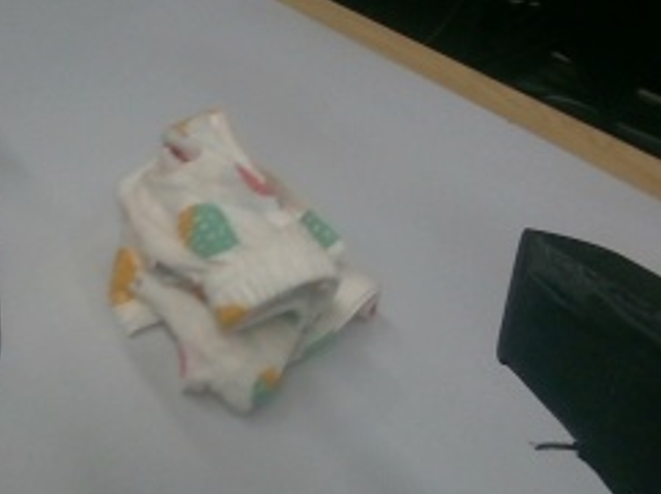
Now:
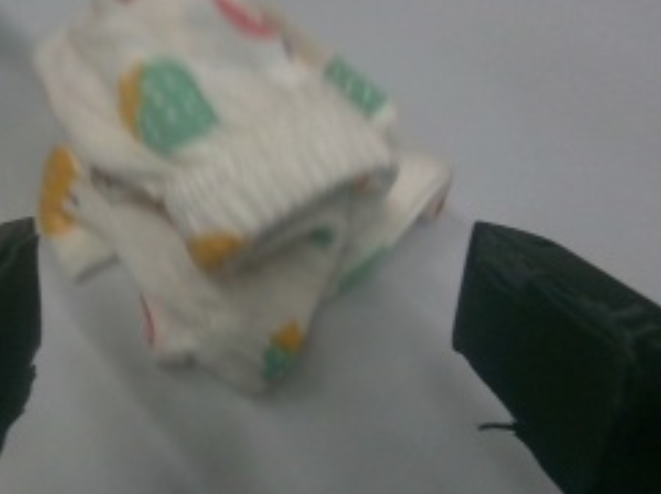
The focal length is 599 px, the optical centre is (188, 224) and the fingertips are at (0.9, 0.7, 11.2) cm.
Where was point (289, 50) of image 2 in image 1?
[281, 203]
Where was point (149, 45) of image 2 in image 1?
[198, 192]
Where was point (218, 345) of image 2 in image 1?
[225, 377]
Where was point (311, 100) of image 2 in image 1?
[291, 234]
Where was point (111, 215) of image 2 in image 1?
[162, 293]
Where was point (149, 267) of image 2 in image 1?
[185, 327]
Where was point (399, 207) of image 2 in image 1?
[343, 306]
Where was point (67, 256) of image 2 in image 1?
[126, 319]
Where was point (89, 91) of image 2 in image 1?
[157, 216]
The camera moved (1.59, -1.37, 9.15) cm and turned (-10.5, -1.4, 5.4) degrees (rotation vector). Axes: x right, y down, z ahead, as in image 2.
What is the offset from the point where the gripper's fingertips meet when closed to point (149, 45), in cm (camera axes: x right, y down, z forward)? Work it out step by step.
In image 1: (198, 192)
Lens distortion: small
Without the rotation = (198, 192) rotated by (10.5, 1.4, -5.4) degrees = (205, 78)
Parallax in x = 205 − 149 = 56 px
Pixels from centre = 205 − 188 = 17 px
Depth = (focal length × move right − pixels from centre × move ahead) / parallax = (599 × 1.59 − 17 × 9.15) / 56 = (952.41 − 155.55) / 56 = 796.86 / 56 = 14.2 cm
Right of the camera = (x − centre x) × depth / focal length = (149 − 188) × 14.2 / 599 = -0.9 cm
Down from the camera = (y − centre y) × depth / focal length = (45 − 224) × 14.2 / 599 = -4.2 cm
Offset = (right, down, depth) − fingertips = (-0.9, -4.2, 14.2) − (0.9, 0.7, 11.2) = (-1.8, -4.9, 3.0) cm
Between the fingers? no
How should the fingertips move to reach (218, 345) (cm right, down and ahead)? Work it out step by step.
In image 1: (225, 377)
Lens distortion: small
Without the rotation = (225, 377) rotated by (10.5, 1.4, -5.4) degrees = (247, 260)
Parallax in y = 260 − 345 = -85 px
Pixels from centre = 260 − 224 = 36 px
Depth = (focal length × move down − pixels from centre × move ahead) / parallax = (599 × (-1.37) − 36 × 9.15) / (-85) = (-820.63 − 329.4) / (-85) = -1150.03 / (-85) = 13.5 cm
Right of the camera = (x − centre x) × depth / focal length = (218 − 188) × 13.5 / 599 = 0.7 cm
Down from the camera = (y − centre y) × depth / focal length = (345 − 224) × 13.5 / 599 = 2.7 cm
Offset = (right, down, depth) − fingertips = (0.7, 2.7, 13.5) − (0.9, 0.7, 11.2) = (-0.2, 2.0, 2.3) cm
Between the fingers? no
